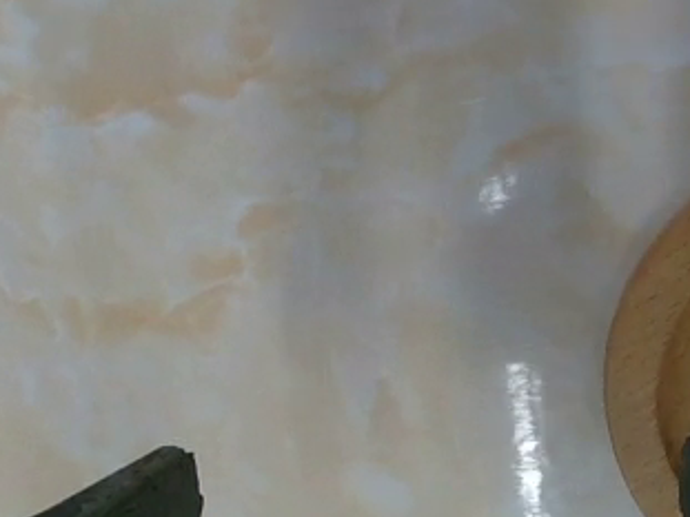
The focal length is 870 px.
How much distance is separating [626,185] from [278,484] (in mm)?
107

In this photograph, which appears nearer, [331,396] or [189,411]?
[331,396]

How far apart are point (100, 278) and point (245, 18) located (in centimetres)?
7.4

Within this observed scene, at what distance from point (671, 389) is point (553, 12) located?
0.219ft

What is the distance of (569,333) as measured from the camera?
155 millimetres

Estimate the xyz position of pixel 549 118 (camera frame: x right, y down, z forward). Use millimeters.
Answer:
(35, -23, 147)

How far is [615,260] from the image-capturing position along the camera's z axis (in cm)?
14.7

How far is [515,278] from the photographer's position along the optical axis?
0.157 meters

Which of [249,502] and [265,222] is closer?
[265,222]

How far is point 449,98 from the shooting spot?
155mm

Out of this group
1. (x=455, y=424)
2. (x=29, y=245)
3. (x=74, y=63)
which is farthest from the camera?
(x=29, y=245)

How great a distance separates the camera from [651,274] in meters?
0.143

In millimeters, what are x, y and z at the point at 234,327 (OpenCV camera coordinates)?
(-24, 15, 194)

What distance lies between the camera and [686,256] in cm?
13.9

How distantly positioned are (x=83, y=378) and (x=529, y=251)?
12.4cm

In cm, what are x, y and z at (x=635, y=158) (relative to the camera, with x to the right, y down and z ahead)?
(4.8, -1.6, 14.1)

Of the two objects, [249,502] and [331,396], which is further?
[249,502]

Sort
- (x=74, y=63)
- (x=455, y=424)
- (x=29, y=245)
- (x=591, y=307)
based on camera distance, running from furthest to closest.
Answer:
(x=29, y=245)
(x=74, y=63)
(x=455, y=424)
(x=591, y=307)

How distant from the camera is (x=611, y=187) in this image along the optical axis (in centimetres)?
14.4

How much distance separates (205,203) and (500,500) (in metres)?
0.087

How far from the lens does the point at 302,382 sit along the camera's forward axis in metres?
0.189

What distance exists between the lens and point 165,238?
0.197 meters
